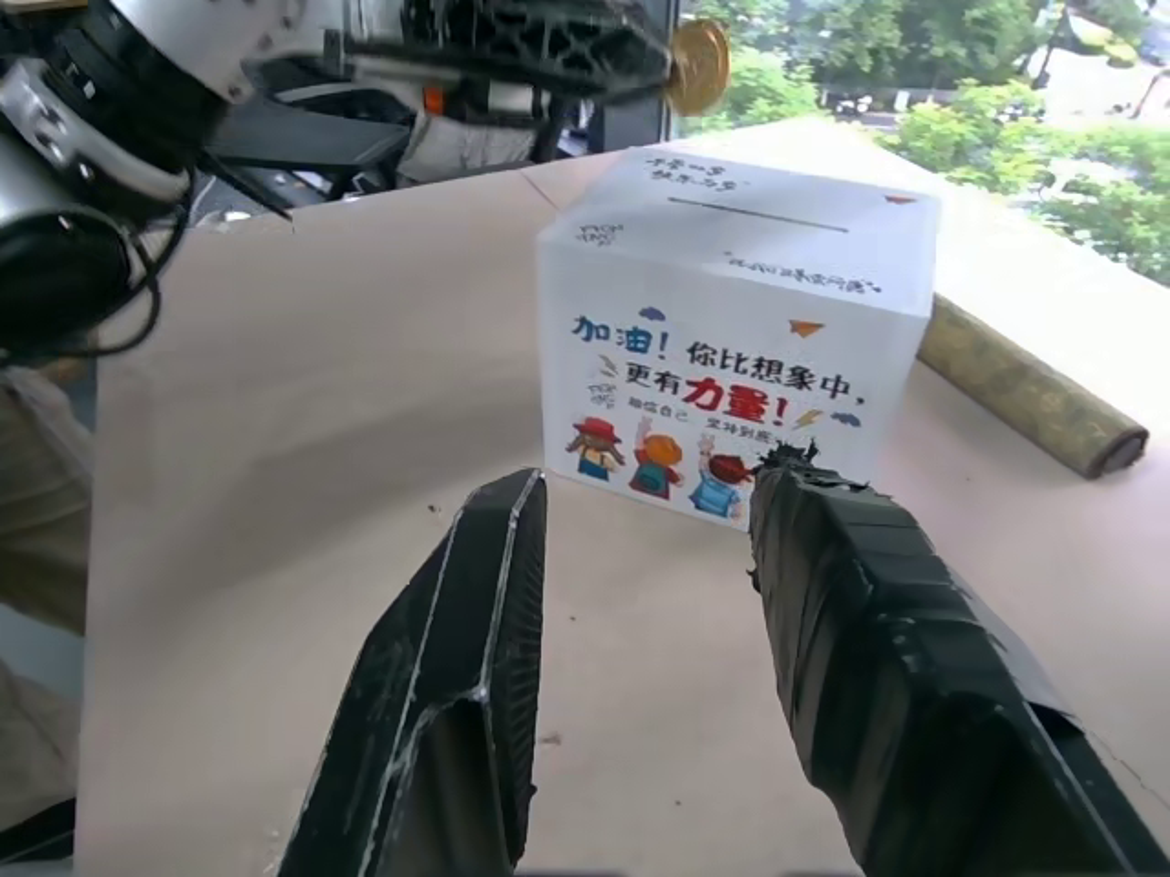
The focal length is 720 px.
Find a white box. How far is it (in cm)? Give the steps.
Position in the image: (733, 309)
Opposite edges: (540, 312), (906, 373)
Apparent size = √((906 − 540)² + (373 − 312)²) = 371 px
Real size ≈ 16.2 cm
Distance from the camera = focal length × real size ÷ apparent size = 720 × 16.2 ÷ 371 = 31.4 cm
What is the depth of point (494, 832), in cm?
6.4
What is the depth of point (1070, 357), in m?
0.443
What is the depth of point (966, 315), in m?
0.436
